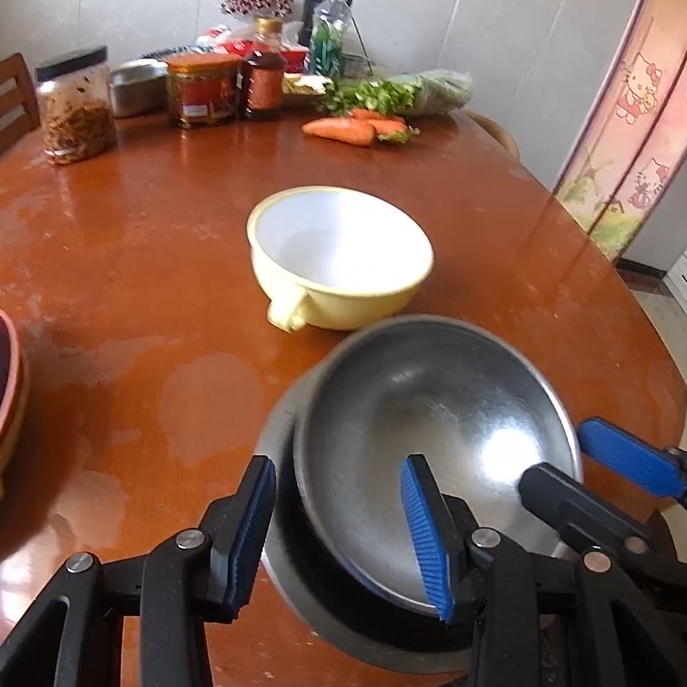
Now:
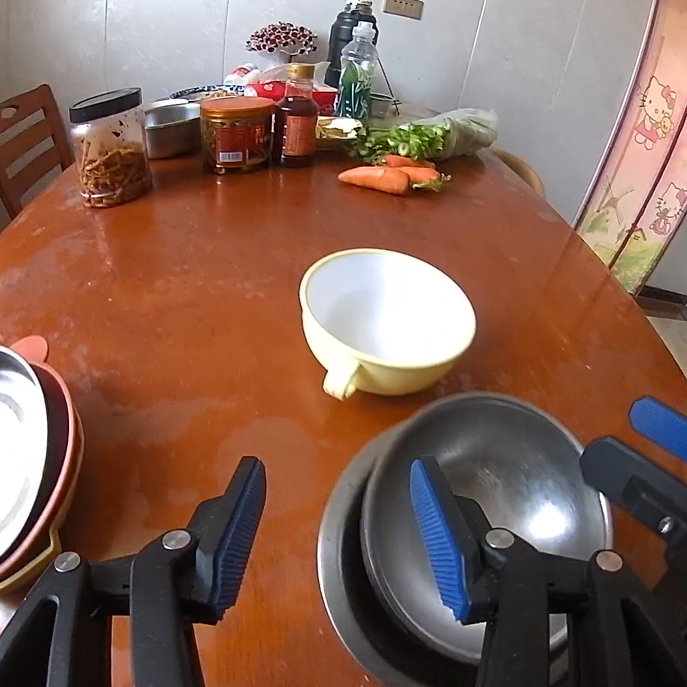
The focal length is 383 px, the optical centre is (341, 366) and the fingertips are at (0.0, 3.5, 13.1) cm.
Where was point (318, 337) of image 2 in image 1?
[264, 268]
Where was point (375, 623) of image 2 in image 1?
[315, 566]
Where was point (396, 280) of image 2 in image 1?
[351, 217]
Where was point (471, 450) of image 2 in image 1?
[421, 379]
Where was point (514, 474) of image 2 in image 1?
[471, 410]
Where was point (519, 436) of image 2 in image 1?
[476, 367]
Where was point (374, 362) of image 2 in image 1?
[321, 290]
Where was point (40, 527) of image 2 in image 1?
out of view
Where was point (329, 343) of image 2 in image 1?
[274, 272]
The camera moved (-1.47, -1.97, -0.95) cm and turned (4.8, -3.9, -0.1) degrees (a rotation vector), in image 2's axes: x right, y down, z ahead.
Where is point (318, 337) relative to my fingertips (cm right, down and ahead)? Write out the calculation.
Match in image 1: (264, 268)
Lens distortion: too large to triangulate
Depth ≈ 21.4 cm
Right of the camera = (x - centre x) × depth / focal length = (318 - 341) × 21.4 / 383 = -1.3 cm
Down from the camera = (y - centre y) × depth / focal length = (337 - 366) × 21.4 / 383 = -1.6 cm
Offset = (right, down, depth) - fingertips = (-1.3, -1.6, 21.4) - (0.0, 3.5, 13.1) = (-1.3, -5.1, 8.3) cm
Between the fingers? no
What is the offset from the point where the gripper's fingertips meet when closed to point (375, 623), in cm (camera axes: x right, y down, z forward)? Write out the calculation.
Match in image 1: (315, 566)
Lens distortion: too large to triangulate
Depth ≈ 12.1 cm
Right of the camera ≈ 1.3 cm
Down from the camera ≈ 9.7 cm
Offset = (right, down, depth) - fingertips = (1.3, 9.7, 12.1) - (0.0, 3.5, 13.1) = (1.3, 6.2, -1.0) cm
Between the fingers? no
